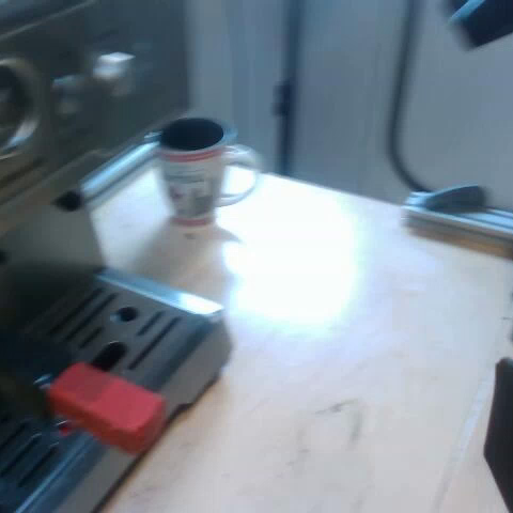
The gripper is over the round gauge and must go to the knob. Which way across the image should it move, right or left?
right
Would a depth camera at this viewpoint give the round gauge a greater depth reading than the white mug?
no
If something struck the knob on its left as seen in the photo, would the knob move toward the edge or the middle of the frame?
the middle
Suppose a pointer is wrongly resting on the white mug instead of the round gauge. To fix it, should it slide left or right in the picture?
left
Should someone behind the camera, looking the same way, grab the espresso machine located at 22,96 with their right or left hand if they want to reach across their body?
right
